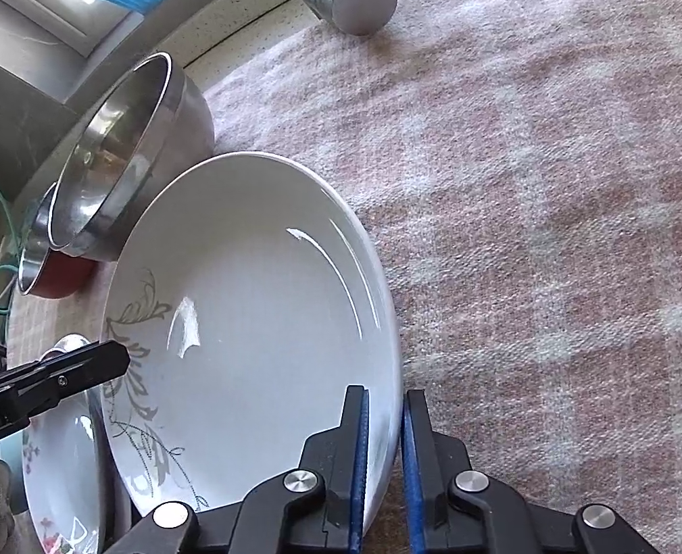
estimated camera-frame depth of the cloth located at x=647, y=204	0.126 metres
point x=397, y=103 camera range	0.203 metres
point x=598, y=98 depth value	0.146 metres
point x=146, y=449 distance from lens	0.185 metres
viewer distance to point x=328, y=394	0.149 metres
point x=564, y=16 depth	0.165 metres
